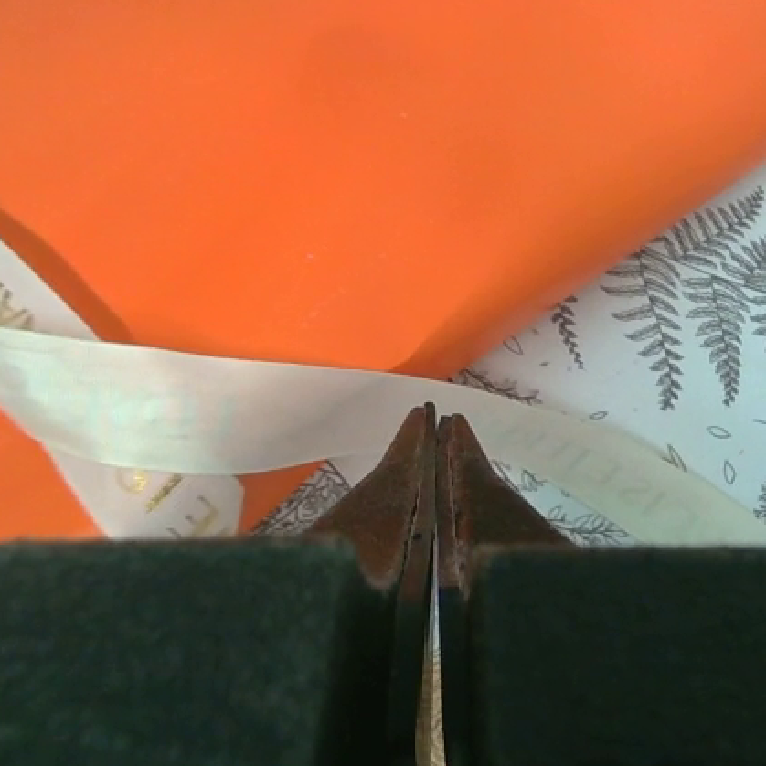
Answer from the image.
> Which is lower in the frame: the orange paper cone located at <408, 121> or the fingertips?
The fingertips
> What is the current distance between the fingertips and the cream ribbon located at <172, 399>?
5.7 cm
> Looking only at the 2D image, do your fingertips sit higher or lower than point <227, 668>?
Higher
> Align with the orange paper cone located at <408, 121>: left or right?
Left
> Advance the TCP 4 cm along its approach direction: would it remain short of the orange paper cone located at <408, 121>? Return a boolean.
True
